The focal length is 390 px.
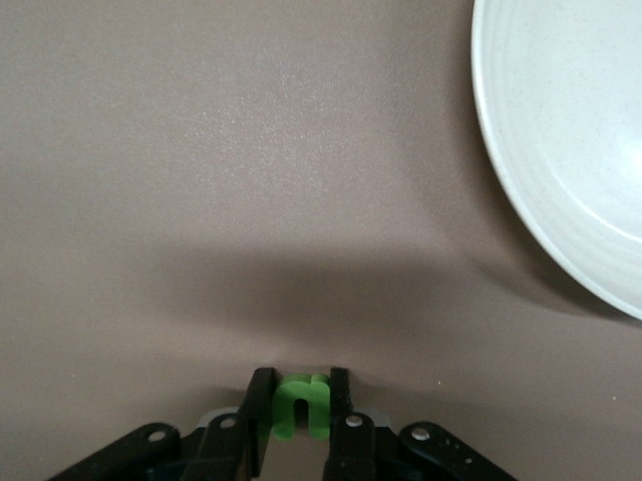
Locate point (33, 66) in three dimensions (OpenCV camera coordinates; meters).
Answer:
(-0.109, -0.067, 0.145)

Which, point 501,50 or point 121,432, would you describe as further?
point 121,432

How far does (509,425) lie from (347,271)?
0.307 feet

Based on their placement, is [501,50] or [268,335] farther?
[268,335]

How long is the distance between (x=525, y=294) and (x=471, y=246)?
2.9cm

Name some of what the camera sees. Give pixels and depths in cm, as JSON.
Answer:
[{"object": "green arch letter", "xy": [302, 405], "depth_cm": 15.8}]

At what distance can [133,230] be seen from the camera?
151mm

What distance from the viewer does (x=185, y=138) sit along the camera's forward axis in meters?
0.148

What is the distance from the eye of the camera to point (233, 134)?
148 millimetres

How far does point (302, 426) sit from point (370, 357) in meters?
0.040

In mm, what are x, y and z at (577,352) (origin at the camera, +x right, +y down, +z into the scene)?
(103, 44, 157)

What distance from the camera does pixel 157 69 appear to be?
145mm

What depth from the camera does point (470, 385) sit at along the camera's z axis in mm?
158

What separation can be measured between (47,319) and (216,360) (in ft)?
0.227

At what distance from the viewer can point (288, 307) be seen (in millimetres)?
154

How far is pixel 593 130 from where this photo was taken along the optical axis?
145 mm

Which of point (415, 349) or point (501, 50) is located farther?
point (415, 349)

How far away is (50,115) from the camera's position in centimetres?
14.7
